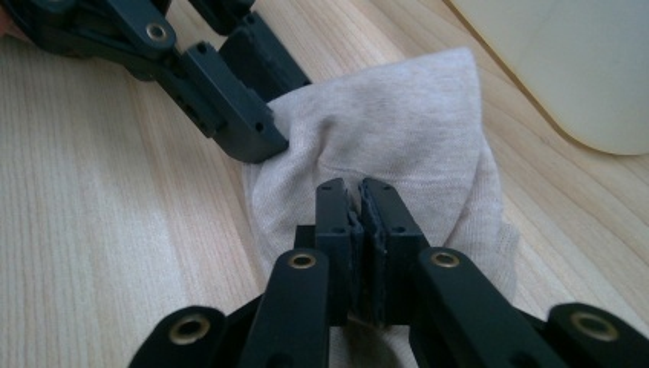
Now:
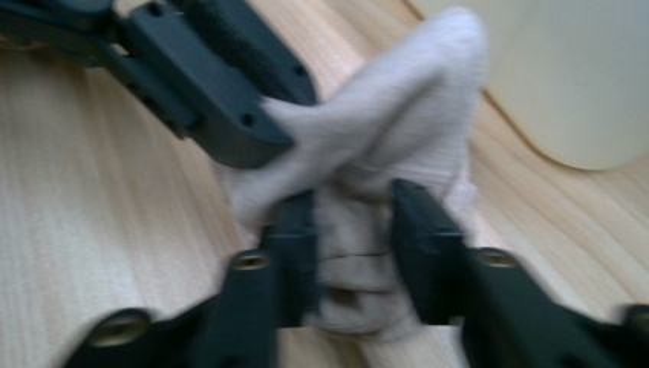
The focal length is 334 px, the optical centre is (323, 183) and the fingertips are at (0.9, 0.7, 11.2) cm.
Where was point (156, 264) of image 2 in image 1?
[190, 224]
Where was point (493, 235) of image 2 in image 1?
[517, 214]
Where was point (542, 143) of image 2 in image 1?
[571, 127]
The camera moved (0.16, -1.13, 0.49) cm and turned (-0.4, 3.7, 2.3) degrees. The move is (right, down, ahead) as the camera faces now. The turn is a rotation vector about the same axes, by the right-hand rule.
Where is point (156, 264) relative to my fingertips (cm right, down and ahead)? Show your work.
Match in image 1: (190, 224)
Lens distortion: small
Corrected for the turn = (190, 224) rotated by (0.4, -3.7, -2.3) degrees = (166, 229)
Disparity in y = 229 - 264 = -35 px
Pixels from centre = 229 - 183 = 46 px
Depth = (focal length * move down - pixels from centre * move ahead) / disparity = (334 * (-1.13) - 46 * 0.49) / (-35) = (-377.42 - 22.54) / (-35) = -399.96 / (-35) = 11.4 cm
Right of the camera = (x - centre x) * depth / focal length = (156 - 323) * 11.4 / 334 = -5.7 cm
Down from the camera = (y - centre y) * depth / focal length = (264 - 183) * 11.4 / 334 = 2.8 cm
Offset = (right, down, depth) - fingertips = (-5.7, 2.8, 11.4) - (0.9, 0.7, 11.2) = (-6.6, 2.1, 0.2) cm
Would the fingertips close on that exact spot? no
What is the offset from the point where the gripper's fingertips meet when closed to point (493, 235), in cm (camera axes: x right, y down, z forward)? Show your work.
Match in image 1: (517, 214)
Lens distortion: small
Corrected for the turn = (517, 214) rotated by (0.4, -3.7, -2.3) degrees = (490, 204)
Disparity in y = 204 - 235 = -31 px
Pixels from centre = 204 - 183 = 21 px
Depth = (focal length * move down - pixels from centre * move ahead) / disparity = (334 * (-1.13) - 21 * 0.49) / (-31) = (-377.42 - 10.29) / (-31) = -387.71 / (-31) = 12.5 cm
Right of the camera = (x - centre x) * depth / focal length = (493 - 323) * 12.5 / 334 = 6.4 cm
Down from the camera = (y - centre y) * depth / focal length = (235 - 183) * 12.5 / 334 = 1.9 cm
Offset = (right, down, depth) - fingertips = (6.4, 1.9, 12.5) - (0.9, 0.7, 11.2) = (5.5, 1.2, 1.3) cm
Would the fingertips close on that exact spot? no
